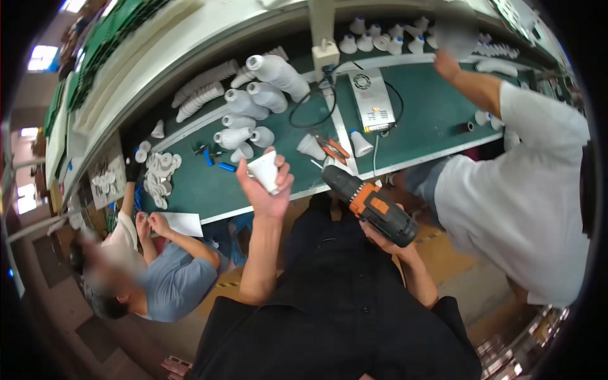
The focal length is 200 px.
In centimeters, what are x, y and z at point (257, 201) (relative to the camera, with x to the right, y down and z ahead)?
(-8.1, 2.2, 36.2)

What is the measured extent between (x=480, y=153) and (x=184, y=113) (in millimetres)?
1595

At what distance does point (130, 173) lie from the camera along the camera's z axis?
0.699 m

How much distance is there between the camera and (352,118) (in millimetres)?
625

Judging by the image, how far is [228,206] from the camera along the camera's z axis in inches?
29.37

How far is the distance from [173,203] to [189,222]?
0.438ft

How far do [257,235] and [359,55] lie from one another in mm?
726

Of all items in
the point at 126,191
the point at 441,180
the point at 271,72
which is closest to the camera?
the point at 271,72

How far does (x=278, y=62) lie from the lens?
353mm

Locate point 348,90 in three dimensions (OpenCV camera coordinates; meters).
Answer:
(0.172, -0.349, 0.611)

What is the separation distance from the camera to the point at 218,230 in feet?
3.195

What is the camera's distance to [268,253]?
386 millimetres

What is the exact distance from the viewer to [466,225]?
1.444 ft

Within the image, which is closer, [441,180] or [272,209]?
[272,209]

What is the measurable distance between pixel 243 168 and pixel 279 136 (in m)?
0.372

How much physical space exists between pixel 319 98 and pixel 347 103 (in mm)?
103

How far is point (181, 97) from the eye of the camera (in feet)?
2.141

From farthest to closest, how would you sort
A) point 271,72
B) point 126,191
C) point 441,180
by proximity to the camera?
point 126,191 → point 441,180 → point 271,72

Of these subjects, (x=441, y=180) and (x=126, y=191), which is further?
(x=126, y=191)

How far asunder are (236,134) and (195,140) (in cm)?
31.5

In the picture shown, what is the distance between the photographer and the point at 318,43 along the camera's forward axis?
35.5cm

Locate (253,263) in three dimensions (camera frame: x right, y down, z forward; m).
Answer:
(-0.100, 0.157, 0.384)
